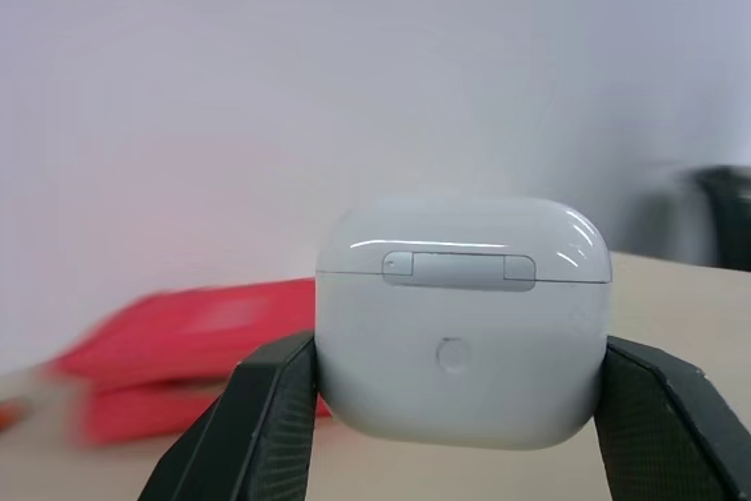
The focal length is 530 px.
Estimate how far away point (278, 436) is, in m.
0.07
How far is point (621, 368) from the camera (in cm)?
8.7
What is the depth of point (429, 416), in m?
0.09
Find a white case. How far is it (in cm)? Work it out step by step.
Pixel: (461, 327)
Opposite edges: (316, 323), (606, 323)
Apparent size = 606 - 316 = 290 px
True size: about 5.1 cm
Depth = focal length * true size / apparent size = 530 * 5.1 / 290 = 9.3 cm
